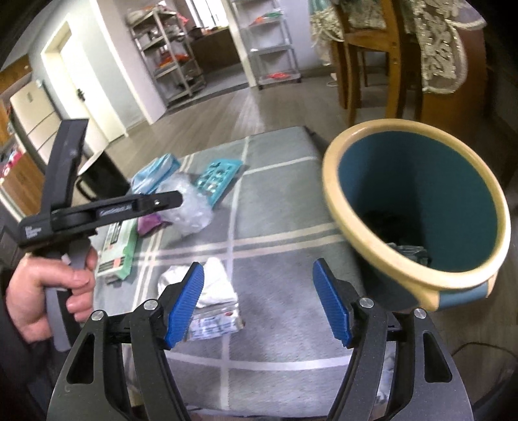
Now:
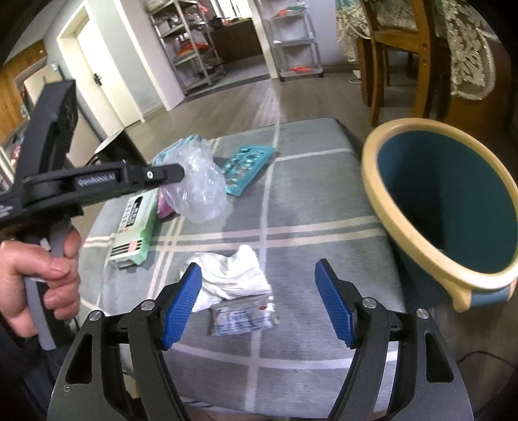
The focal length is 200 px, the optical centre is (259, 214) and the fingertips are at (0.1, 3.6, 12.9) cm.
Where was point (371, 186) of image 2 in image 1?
[329, 194]
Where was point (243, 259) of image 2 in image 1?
[212, 270]
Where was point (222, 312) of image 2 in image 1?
[194, 319]
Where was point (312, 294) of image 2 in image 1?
[274, 300]
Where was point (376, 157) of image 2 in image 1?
[337, 165]
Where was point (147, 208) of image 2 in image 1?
[128, 226]
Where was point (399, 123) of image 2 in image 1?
[364, 126]
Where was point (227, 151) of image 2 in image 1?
[200, 167]
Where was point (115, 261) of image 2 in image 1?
[103, 277]
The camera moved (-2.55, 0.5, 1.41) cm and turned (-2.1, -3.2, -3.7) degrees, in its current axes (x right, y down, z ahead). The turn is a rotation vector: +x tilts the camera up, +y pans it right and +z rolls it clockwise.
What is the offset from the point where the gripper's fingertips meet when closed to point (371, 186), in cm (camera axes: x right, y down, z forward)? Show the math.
Match in image 1: (329, 194)
Lens distortion: too large to triangulate
Estimated depth ≈ 16.0 cm
Right of the camera ≈ 10.1 cm
Down from the camera ≈ -2.6 cm
From the fingertips = (right, down, depth) - fingertips = (10.1, -2.6, 16.0) - (0.1, 3.6, 12.9) = (10.0, -6.2, 3.1) cm
Between the fingers? no
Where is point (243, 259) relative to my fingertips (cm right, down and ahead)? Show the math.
Match in image 1: (212, 270)
Lens distortion: too large to triangulate
Estimated depth ≈ 17.8 cm
Right of the camera = (x - centre x) · depth / focal length = (243 - 259) · 17.8 / 200 = -1.4 cm
Down from the camera = (y - centre y) · depth / focal length = (259 - 214) · 17.8 / 200 = 4.0 cm
From the fingertips = (right, down, depth) - fingertips = (-1.4, 4.0, 17.8) - (0.1, 3.6, 12.9) = (-1.5, 0.4, 4.9) cm
Between the fingers? no
